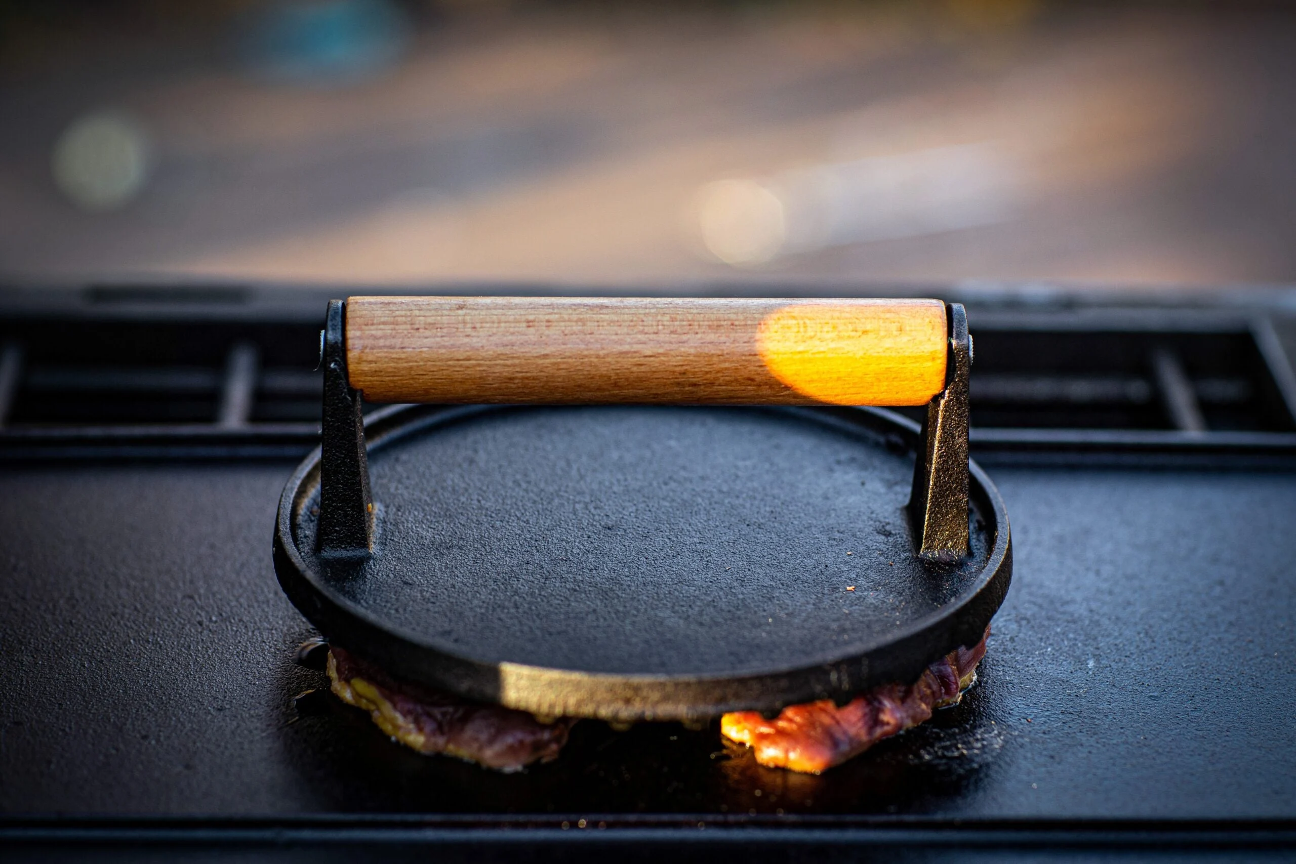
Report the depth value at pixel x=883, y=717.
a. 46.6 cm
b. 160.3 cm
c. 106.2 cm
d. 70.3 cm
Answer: a
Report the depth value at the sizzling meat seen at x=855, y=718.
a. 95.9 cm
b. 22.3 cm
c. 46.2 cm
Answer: c
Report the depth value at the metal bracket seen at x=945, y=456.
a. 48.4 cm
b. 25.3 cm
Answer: a
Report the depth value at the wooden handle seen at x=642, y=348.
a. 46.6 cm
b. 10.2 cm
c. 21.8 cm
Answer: a
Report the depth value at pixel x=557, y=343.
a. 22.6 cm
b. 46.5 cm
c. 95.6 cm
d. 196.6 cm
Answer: b
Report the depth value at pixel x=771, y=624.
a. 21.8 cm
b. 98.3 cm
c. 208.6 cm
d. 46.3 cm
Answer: d
